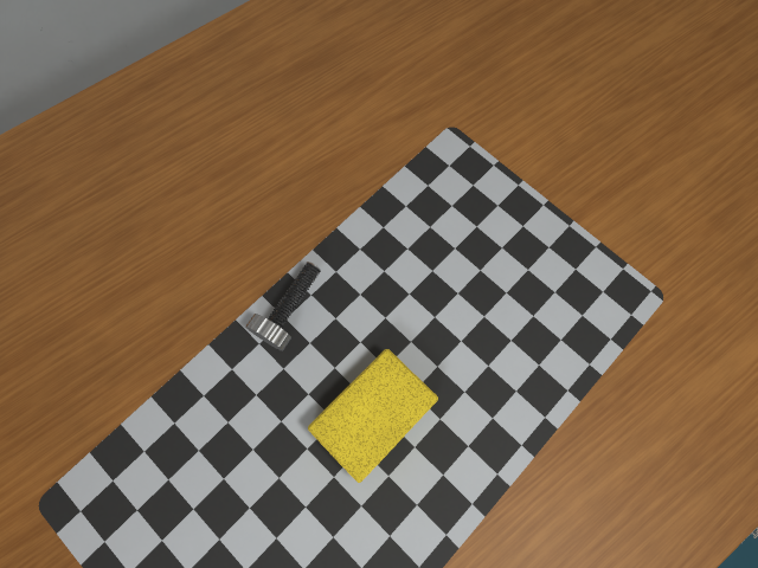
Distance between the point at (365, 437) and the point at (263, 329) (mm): 122 mm
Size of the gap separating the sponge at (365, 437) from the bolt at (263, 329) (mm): 63 mm
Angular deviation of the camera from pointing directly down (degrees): 19°
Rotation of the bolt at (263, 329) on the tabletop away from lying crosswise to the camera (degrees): 59°
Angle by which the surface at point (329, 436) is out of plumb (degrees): 90°
